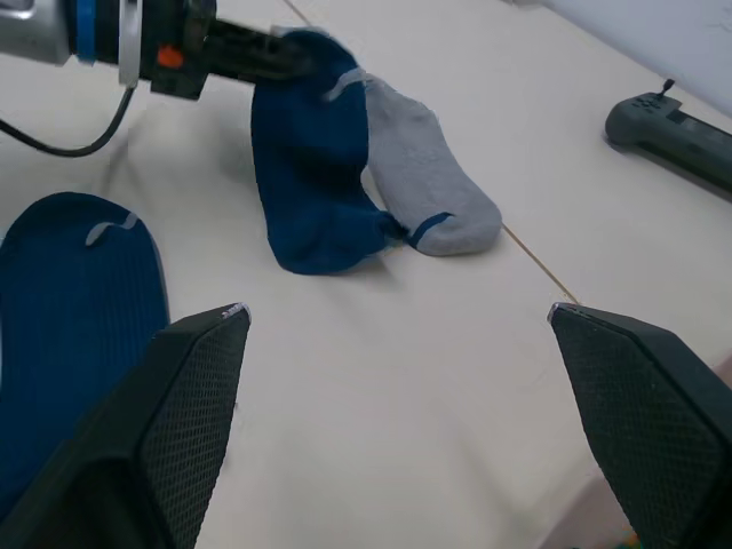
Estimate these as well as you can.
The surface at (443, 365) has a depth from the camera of 0.272 m.
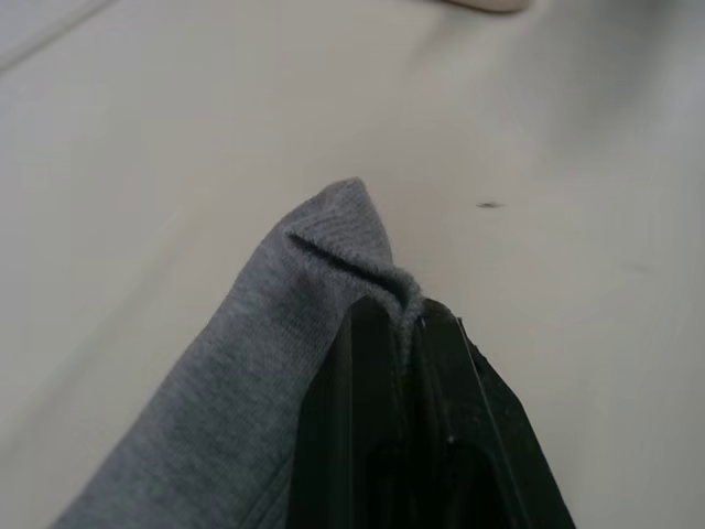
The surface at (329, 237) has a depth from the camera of 0.094 m.
